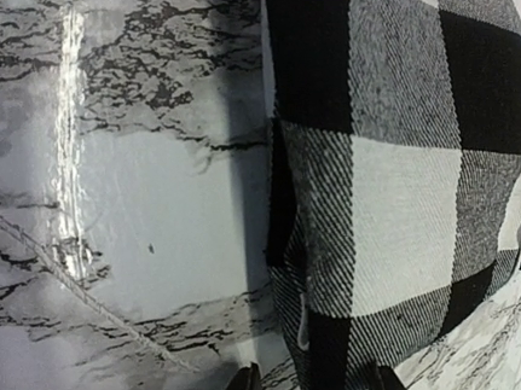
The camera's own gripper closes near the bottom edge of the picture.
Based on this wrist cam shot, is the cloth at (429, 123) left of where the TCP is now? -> No.
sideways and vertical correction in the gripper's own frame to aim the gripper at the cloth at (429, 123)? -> The gripper should go 27mm right and 59mm up.
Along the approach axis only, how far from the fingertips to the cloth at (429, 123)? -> The cloth at (429, 123): 27mm.
